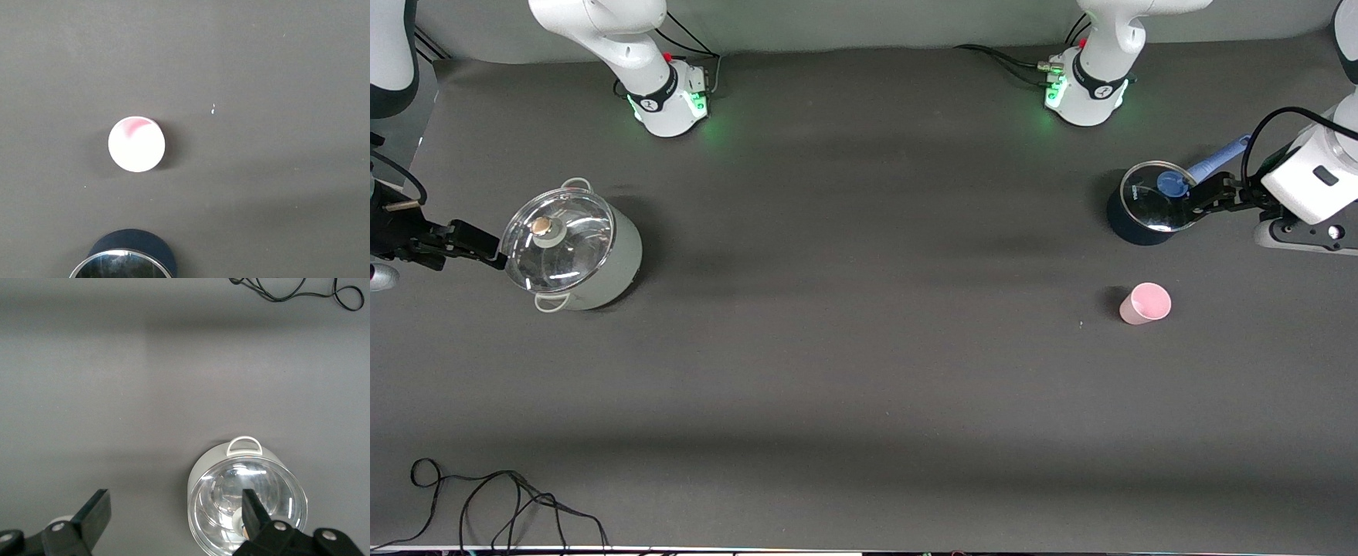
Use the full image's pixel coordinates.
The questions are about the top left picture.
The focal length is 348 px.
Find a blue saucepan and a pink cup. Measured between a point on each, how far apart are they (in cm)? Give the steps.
Blue saucepan: pixel (130, 247), depth ≈ 51.3 cm
Pink cup: pixel (136, 144), depth ≈ 47.8 cm
Offset in the image plane ≈ 15.0 cm
Depth offset = 51.3 - 47.8 = 3.5 cm
Distance = √(offset in the image plane² + depth offset²) = √(15.0² + 3.5²) = 15.4 cm
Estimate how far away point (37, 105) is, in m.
0.535
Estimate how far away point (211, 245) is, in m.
0.593
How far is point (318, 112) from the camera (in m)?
0.535
